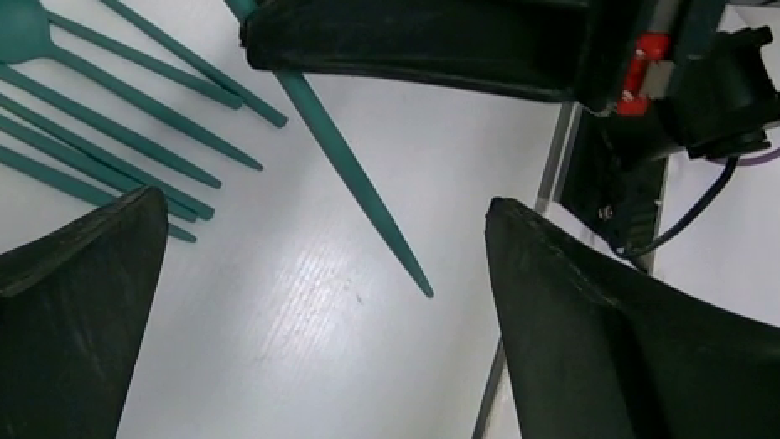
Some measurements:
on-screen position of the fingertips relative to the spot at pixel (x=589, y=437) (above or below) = above
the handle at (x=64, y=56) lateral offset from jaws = left 6 inches
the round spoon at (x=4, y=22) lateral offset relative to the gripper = left 7 inches
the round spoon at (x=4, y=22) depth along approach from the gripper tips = 6 inches
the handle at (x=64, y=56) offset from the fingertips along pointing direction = 6 inches
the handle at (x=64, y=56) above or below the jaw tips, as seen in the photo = above
